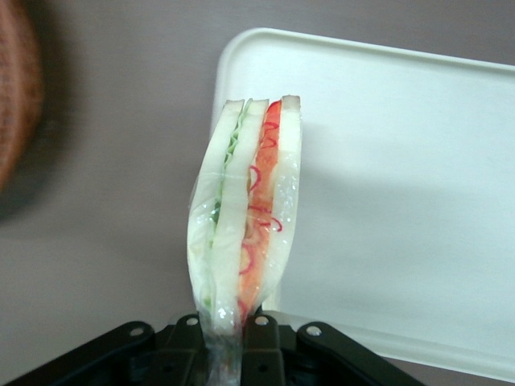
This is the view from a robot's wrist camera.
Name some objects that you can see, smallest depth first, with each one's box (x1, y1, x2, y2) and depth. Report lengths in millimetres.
- brown wicker basket: [0, 0, 43, 191], 217 mm
- white tray: [213, 29, 515, 381], 279 mm

